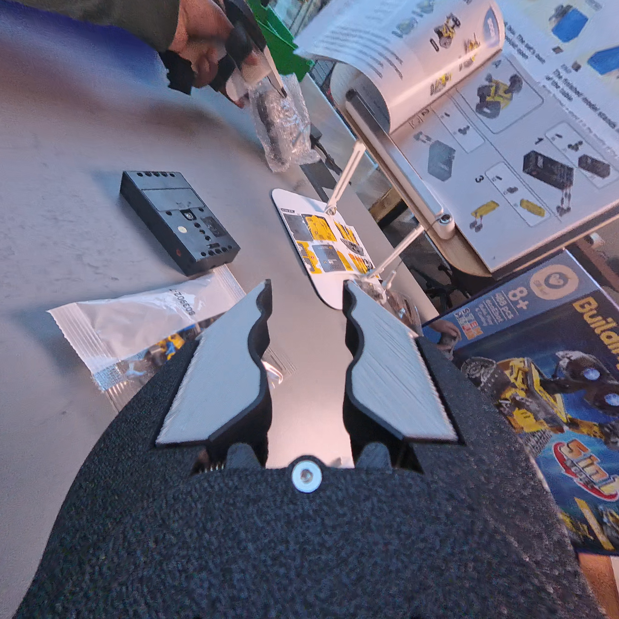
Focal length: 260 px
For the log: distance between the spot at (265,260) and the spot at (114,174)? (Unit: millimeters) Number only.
165
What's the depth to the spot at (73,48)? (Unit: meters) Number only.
0.305
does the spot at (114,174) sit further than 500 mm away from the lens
No
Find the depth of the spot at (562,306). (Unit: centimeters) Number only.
32.5
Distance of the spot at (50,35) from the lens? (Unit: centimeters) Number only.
29.2
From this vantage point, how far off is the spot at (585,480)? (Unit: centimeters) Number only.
29.6
